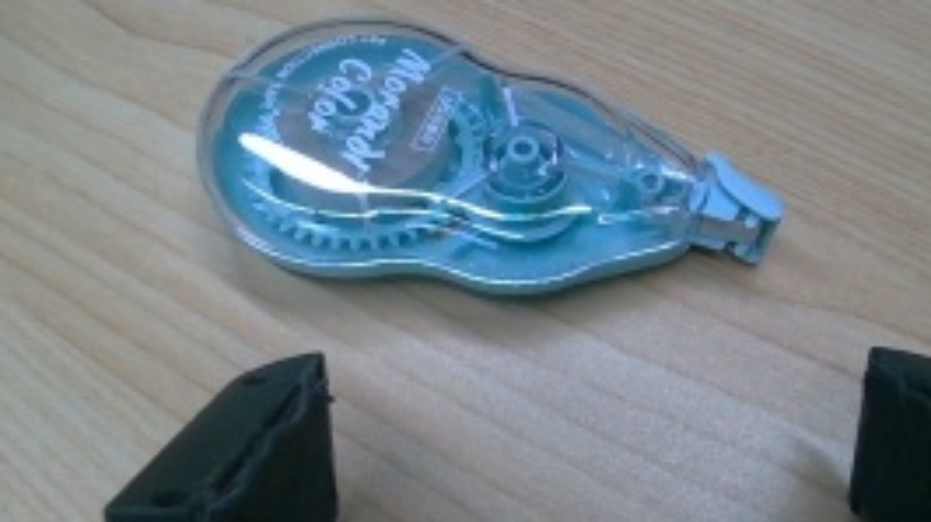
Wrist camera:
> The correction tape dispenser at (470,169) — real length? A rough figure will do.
4 in.
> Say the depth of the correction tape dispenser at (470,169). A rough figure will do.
5 in.
